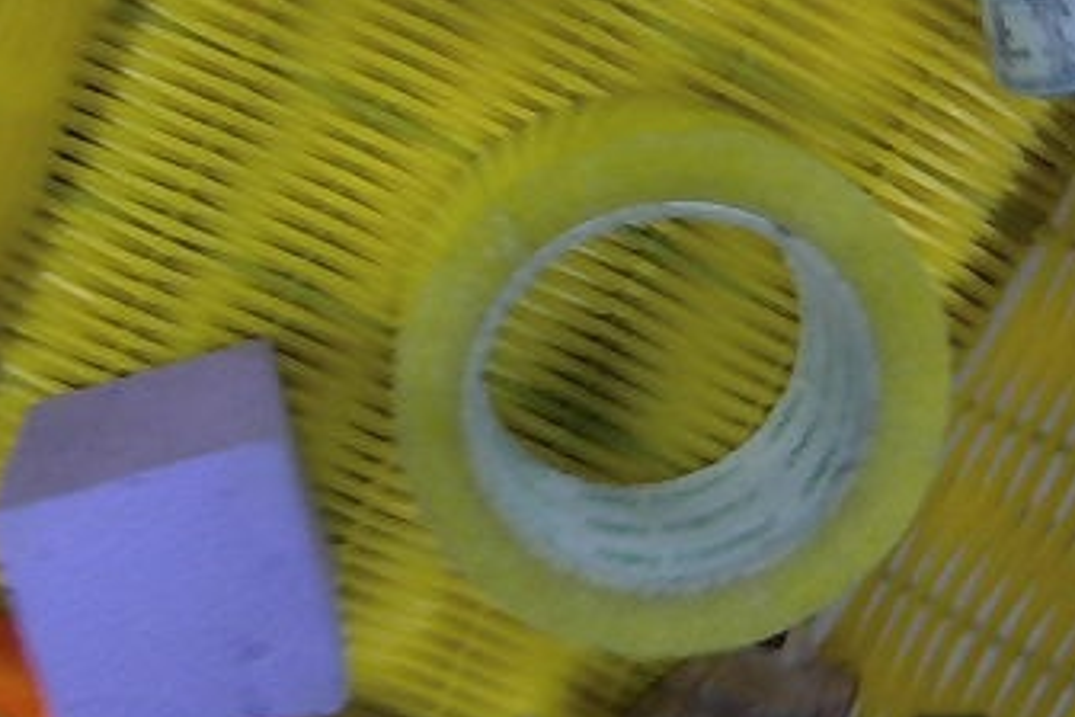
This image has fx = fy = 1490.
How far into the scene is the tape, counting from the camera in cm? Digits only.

31.2

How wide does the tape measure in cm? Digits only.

11.1

